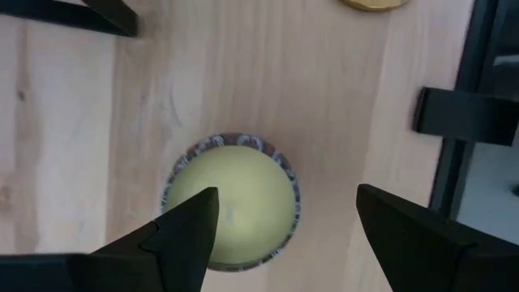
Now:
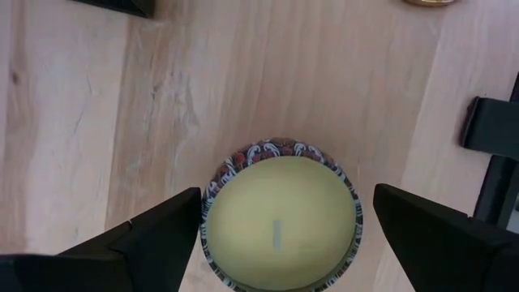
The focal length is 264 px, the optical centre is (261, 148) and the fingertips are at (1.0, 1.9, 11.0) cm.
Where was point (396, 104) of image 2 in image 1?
[353, 98]
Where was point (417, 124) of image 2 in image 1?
[373, 114]
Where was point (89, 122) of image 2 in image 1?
[87, 130]
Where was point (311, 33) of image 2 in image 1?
[275, 42]
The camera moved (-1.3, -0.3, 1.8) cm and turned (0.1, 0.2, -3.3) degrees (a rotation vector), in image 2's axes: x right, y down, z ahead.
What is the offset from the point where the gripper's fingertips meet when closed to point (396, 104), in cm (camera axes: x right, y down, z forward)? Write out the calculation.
In image 1: (353, 98)
Lens distortion: small
Without the rotation = (353, 98) rotated by (-0.1, -0.2, 3.3) degrees = (355, 104)
Parallax in x = 355 − 396 = -41 px
Pixels from centre = 355 − 261 = 94 px
Depth = (focal length × move right − pixels from centre × move ahead) / parallax = (264 × (-1.3) − 94 × 1.8) / (-41) = (-343.2 − 169.2) / (-41) = -512.4 / (-41) = 12.5 cm
Right of the camera = (x − centre x) × depth / focal length = (396 − 261) × 12.5 / 264 = 6.4 cm
Down from the camera = (y − centre y) × depth / focal length = (104 − 148) × 12.5 / 264 = -2.1 cm
Offset = (right, down, depth) − fingertips = (6.4, -2.1, 12.5) − (1.0, 1.9, 11.0) = (5.4, -4.0, 1.5) cm
Between the fingers? no
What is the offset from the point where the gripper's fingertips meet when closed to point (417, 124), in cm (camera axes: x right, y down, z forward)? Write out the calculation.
In image 1: (373, 114)
Lens distortion: small
Without the rotation = (373, 114) rotated by (-0.1, -0.2, 3.3) degrees = (374, 121)
Parallax in x = 374 − 417 = -43 px
Pixels from centre = 374 − 261 = 113 px
Depth = (focal length × move right − pixels from centre × move ahead) / parallax = (264 × (-1.3) − 113 × 1.8) / (-43) = (-343.2 − 203.4) / (-43) = -546.6 / (-43) = 12.7 cm
Right of the camera = (x − centre x) × depth / focal length = (417 − 261) × 12.7 / 264 = 7.5 cm
Down from the camera = (y − centre y) × depth / focal length = (124 − 148) × 12.7 / 264 = -1.2 cm
Offset = (right, down, depth) − fingertips = (7.5, -1.2, 12.7) − (1.0, 1.9, 11.0) = (6.5, -3.1, 1.7) cm
Between the fingers? no
